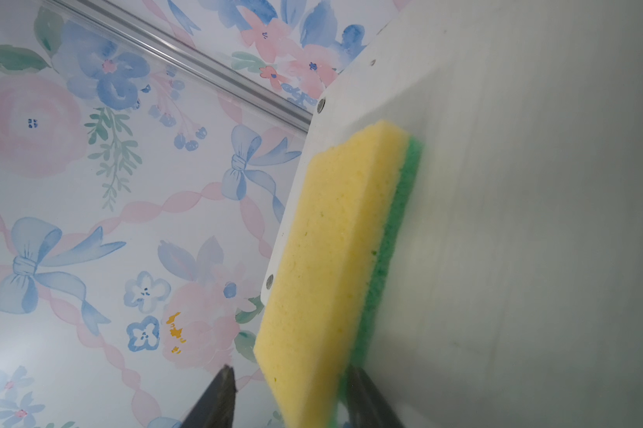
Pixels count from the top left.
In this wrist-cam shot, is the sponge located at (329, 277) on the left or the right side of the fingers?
Right.
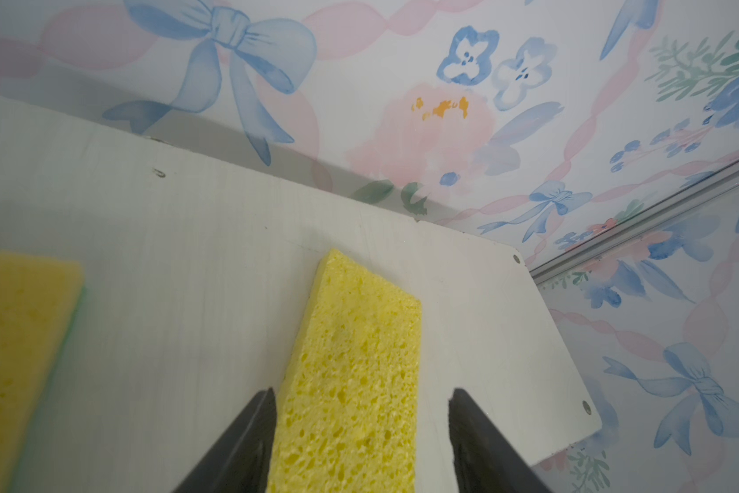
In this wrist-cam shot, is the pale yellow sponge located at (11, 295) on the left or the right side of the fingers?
Left.
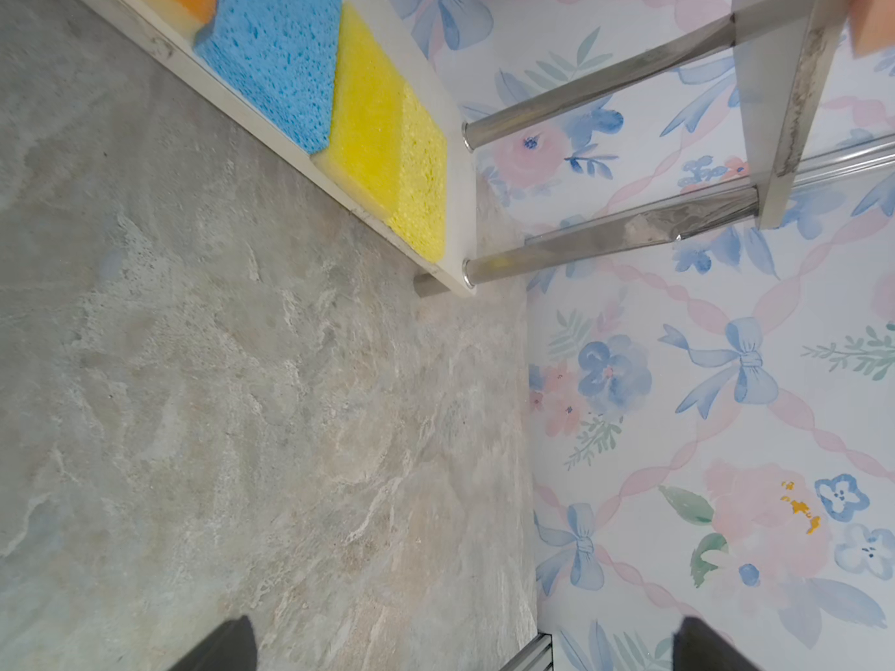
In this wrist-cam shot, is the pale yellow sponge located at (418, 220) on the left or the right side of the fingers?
Left.
